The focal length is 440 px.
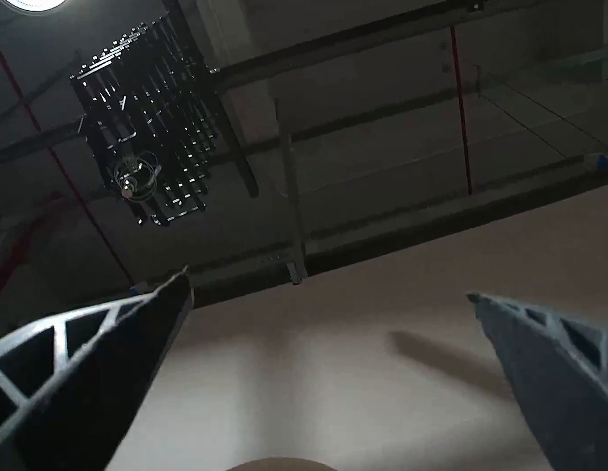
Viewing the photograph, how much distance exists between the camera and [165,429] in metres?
1.617

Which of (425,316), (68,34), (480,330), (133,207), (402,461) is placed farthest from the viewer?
(68,34)

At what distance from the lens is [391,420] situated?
139.4 cm

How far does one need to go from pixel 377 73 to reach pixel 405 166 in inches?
34.65

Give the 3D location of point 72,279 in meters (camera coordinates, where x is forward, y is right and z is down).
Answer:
(4.105, -2.182, 0.448)

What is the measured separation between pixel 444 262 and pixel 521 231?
384 mm

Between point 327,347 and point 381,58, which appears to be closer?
point 327,347

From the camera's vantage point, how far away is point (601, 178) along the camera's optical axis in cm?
193.1

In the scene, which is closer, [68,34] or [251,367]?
[251,367]

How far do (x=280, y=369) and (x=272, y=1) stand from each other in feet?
8.784

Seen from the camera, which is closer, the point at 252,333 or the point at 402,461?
the point at 402,461

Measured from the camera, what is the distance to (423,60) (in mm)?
3275

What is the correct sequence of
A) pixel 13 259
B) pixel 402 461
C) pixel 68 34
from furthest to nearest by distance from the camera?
pixel 13 259 > pixel 68 34 > pixel 402 461

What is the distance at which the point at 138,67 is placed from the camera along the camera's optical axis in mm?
774

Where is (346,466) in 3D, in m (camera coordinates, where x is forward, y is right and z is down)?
(1.324, 0.123, 0.701)

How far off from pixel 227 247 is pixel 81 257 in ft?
4.442

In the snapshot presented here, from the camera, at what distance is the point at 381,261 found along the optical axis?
1964 mm

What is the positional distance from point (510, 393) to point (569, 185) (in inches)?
45.48

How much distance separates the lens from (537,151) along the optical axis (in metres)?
3.733

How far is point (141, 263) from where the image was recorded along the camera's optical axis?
4043mm

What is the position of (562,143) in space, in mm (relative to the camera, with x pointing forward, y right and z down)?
(3737, 2409, -818)

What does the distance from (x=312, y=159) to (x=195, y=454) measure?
262.3cm

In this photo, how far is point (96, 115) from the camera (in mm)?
668
